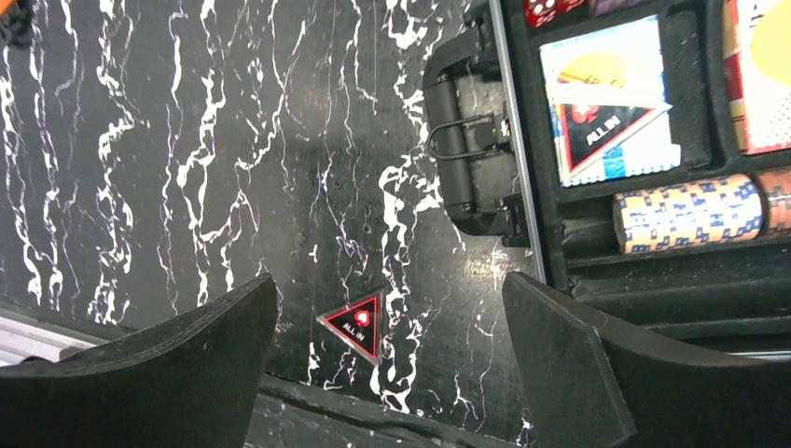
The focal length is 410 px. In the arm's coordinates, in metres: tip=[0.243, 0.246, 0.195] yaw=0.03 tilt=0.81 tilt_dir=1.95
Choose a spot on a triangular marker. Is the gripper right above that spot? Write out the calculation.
Triangular marker: pixel (353, 321)
Spot straight below the gripper: (465, 228)
Offset right in the picture ≈ -0.100 m
Offset up in the picture ≈ -0.088 m
Picture right, in the arm's axes = (cos(yaw), sin(yaw)) = (cos(0.03), sin(0.03)) = (1.000, 0.030)
Picture up, in the arm's axes = (-sin(yaw), cos(yaw)) = (-0.030, 1.000)
Move = offset right × picture right + offset up × picture up = -0.100 × (1.000, 0.030) + (-0.088) × (-0.030, 1.000) = (-0.097, -0.091) m
Target = tip + move = (0.243, 0.246) + (-0.097, -0.091) = (0.146, 0.155) m
Length of the move = √((-0.097)² + (-0.091)²) = 0.133 m
Lined up (within 0.02 m)? 0.133 ≥ 0.02, so no
